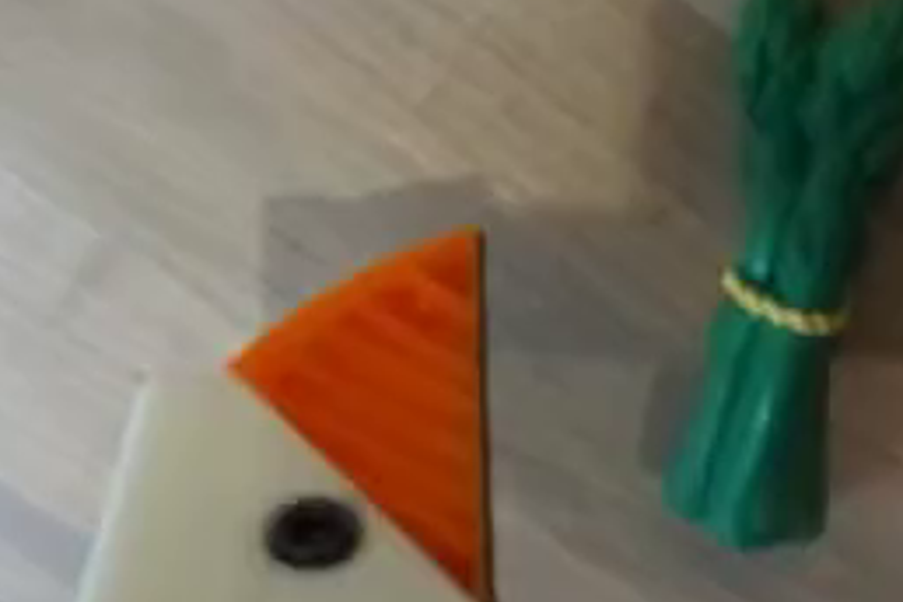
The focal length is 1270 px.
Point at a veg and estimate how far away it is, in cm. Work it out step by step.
Location: (792, 264)
Endpoints: (717, 539), (847, 5)
Size in the image = sqrt((847 - 717)**2 + (539 - 5)**2) = 550 px
True size ~ 9.1 cm
Distance from the camera = focal length * true size / size in the image = 1270 * 9.1 / 550 = 21.0 cm
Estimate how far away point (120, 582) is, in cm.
11.4
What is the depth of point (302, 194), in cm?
22.3
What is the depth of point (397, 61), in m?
0.217
